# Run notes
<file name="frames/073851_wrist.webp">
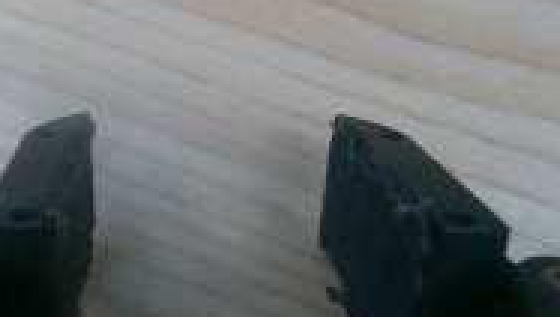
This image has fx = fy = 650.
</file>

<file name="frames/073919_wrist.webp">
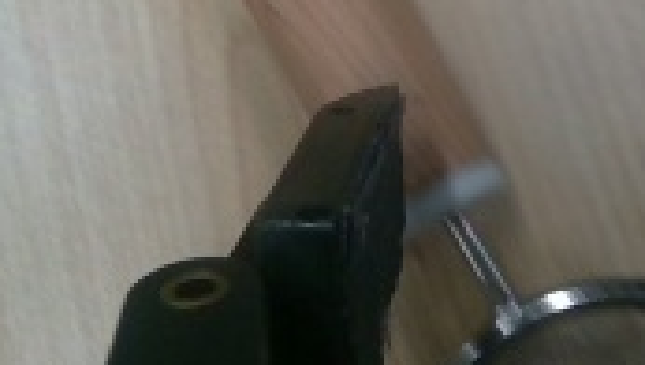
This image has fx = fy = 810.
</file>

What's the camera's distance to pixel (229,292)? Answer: From the lens, pixel (229,292) is about 7.2 cm away.
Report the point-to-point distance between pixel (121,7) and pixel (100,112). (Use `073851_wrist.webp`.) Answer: Pixel (100,112) lies at a distance from pixel (121,7) of about 2.7 cm.
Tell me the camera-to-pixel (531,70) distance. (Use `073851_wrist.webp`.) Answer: In camera coordinates, pixel (531,70) has a depth of 14.5 cm.
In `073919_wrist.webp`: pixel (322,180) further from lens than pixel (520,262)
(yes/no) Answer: no
